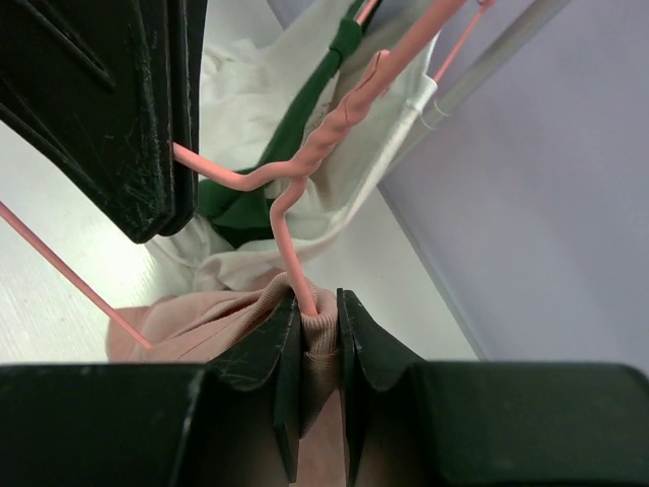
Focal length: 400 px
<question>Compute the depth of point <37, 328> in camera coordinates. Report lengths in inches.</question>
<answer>16.0 inches</answer>
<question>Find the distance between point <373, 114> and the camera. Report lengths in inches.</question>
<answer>16.2 inches</answer>
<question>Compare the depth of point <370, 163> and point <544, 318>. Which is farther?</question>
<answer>Point <544, 318></answer>
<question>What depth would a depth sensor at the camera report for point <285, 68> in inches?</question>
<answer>23.6 inches</answer>
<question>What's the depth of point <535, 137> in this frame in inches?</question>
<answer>20.4 inches</answer>
